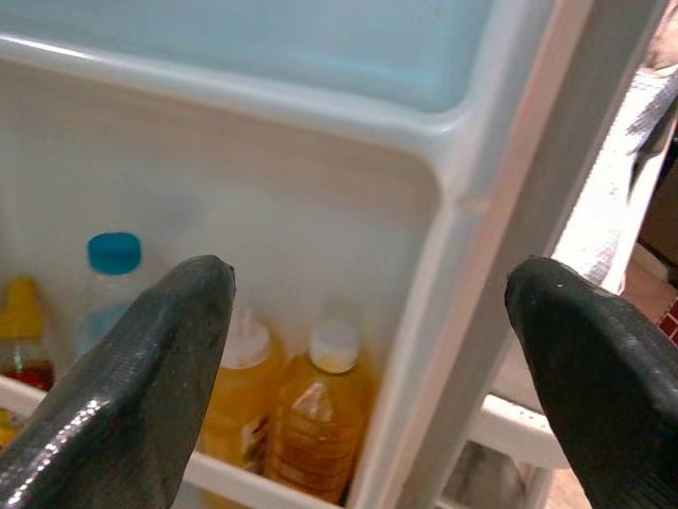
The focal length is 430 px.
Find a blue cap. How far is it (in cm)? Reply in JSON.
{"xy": [113, 251], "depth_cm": 26.1}
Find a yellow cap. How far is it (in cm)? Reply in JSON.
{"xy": [22, 320], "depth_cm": 32.1}
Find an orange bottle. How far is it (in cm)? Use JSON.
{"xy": [325, 391], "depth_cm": 25.3}
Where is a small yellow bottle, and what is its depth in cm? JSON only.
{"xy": [234, 439], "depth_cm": 28.5}
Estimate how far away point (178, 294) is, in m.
0.074
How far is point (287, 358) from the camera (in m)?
0.287
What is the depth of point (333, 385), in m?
0.253
